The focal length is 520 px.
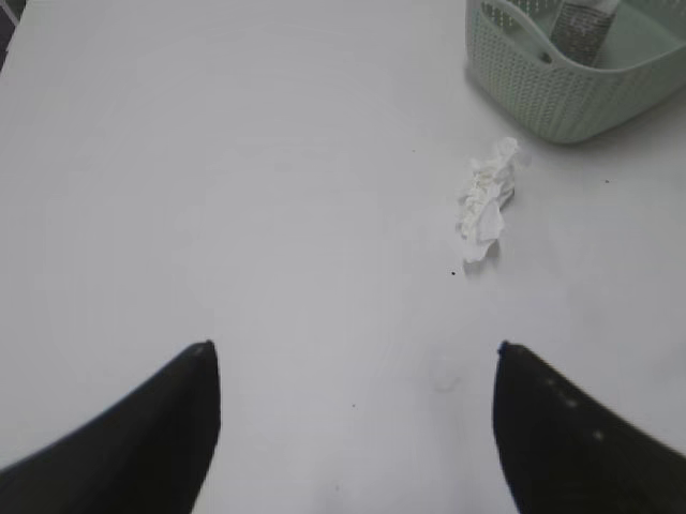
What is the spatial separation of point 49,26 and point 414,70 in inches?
14.01

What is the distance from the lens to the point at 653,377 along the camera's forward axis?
334 mm

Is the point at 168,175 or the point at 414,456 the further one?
the point at 168,175

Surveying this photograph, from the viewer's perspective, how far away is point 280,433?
0.32 m

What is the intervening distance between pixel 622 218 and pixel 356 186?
198 mm

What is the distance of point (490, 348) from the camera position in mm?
346

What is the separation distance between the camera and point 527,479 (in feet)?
0.33

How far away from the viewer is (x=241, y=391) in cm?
33.7

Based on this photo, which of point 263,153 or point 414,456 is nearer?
point 414,456

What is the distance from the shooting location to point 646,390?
13.00 inches

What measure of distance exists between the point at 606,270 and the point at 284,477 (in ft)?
0.84

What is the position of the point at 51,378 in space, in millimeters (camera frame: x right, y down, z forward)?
(-191, 89, 345)

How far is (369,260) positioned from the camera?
1.248ft

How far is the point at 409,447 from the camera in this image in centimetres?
31.8

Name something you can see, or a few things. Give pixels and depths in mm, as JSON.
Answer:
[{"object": "crumpled white tissue", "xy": [485, 195], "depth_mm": 378}]

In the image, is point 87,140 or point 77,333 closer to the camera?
point 77,333

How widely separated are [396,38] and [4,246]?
1.219 feet

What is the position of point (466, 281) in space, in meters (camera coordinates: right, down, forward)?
(0.085, 0.027, 0.371)
